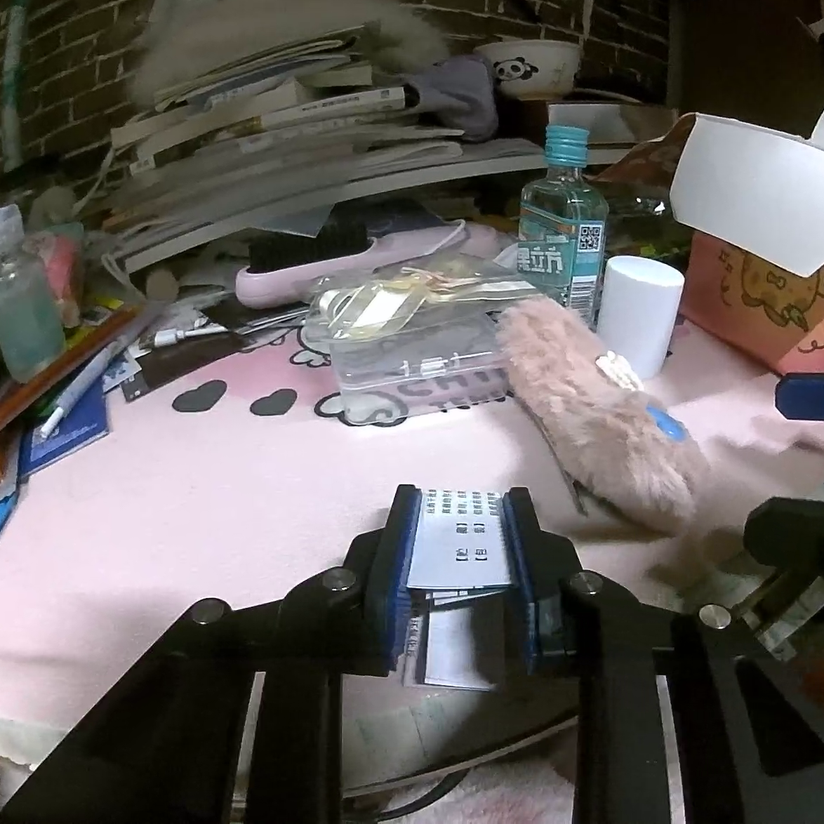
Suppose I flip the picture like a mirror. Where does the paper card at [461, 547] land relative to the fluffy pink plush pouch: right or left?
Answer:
Right
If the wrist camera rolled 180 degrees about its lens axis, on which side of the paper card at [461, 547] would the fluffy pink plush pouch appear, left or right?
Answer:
Left
